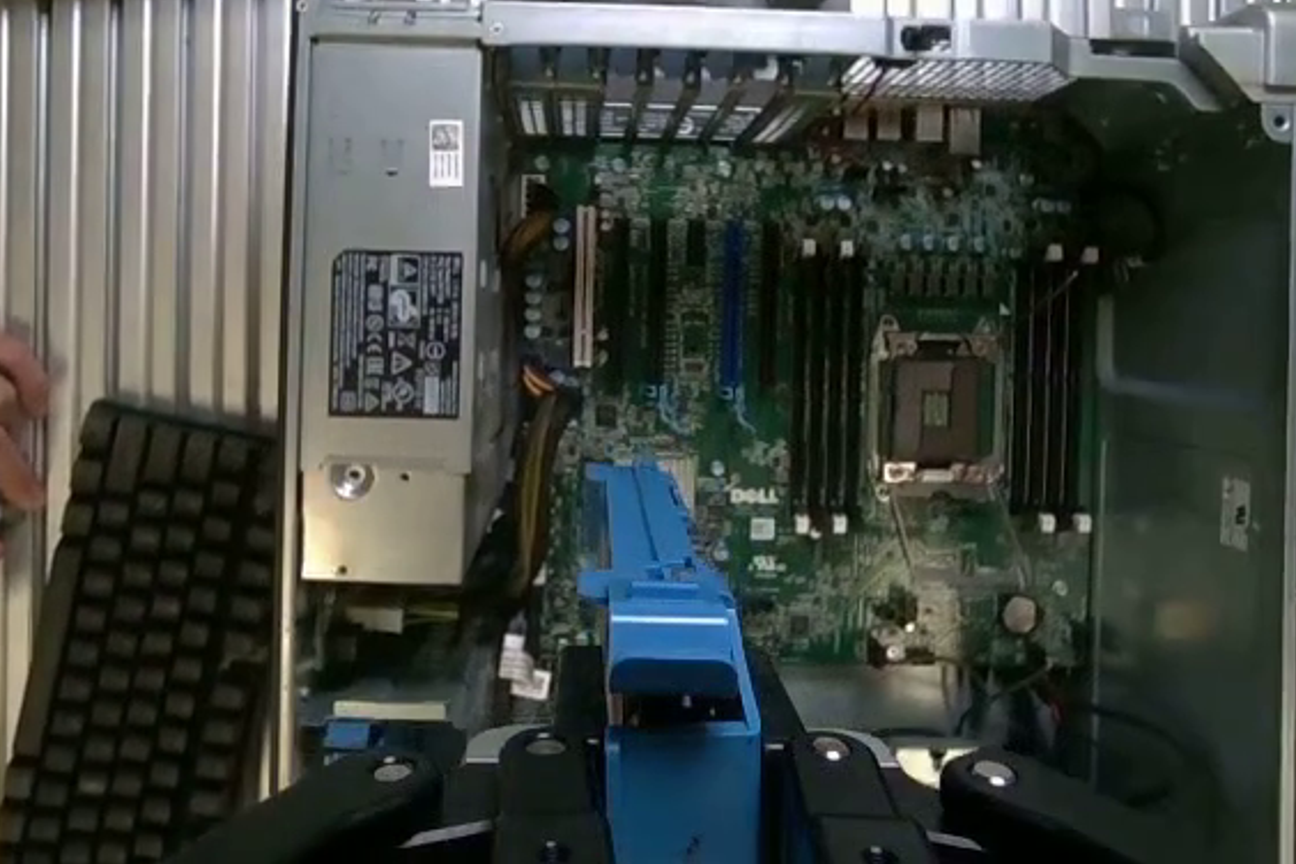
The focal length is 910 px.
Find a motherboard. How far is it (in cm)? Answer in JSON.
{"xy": [837, 327], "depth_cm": 49.7}
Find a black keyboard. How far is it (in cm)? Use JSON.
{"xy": [152, 637], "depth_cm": 47.1}
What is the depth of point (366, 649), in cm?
39.7
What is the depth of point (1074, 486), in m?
0.500
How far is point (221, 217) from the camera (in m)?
0.509
